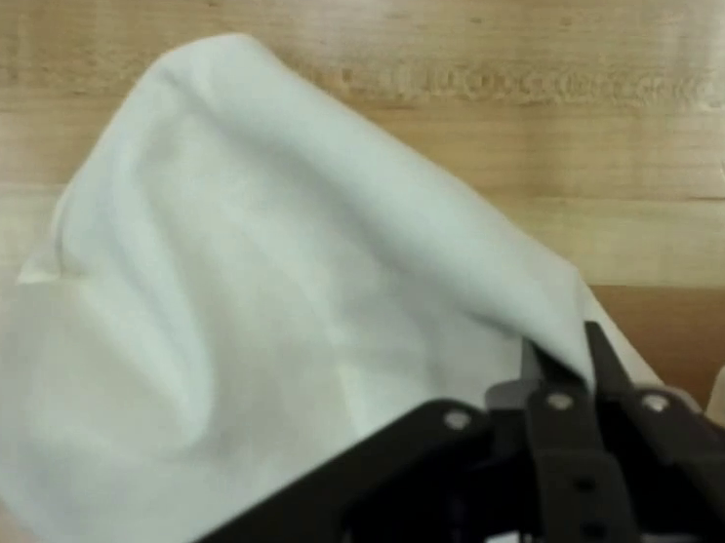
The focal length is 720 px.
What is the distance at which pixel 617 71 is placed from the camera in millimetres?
197

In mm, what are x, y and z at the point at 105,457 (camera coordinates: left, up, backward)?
(72, -53, -211)

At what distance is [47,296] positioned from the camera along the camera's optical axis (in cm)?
21.7

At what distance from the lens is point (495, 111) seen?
20.3 centimetres

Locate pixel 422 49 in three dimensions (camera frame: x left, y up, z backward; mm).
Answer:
(-17, 62, -202)

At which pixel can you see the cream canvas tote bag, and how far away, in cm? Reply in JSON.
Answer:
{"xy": [284, 293], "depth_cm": 21.1}

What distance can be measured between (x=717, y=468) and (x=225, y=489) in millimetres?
155

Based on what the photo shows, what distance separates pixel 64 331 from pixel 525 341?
133 millimetres

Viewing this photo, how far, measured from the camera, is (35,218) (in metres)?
0.225

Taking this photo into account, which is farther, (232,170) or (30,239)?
(30,239)

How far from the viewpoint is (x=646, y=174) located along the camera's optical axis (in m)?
0.203

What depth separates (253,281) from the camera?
0.688 feet

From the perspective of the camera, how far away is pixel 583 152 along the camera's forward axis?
8.02 inches

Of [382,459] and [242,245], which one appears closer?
[382,459]

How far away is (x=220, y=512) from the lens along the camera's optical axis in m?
0.217

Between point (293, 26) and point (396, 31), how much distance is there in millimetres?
29

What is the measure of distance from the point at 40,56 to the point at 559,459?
186mm

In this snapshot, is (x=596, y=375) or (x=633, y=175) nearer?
(x=596, y=375)
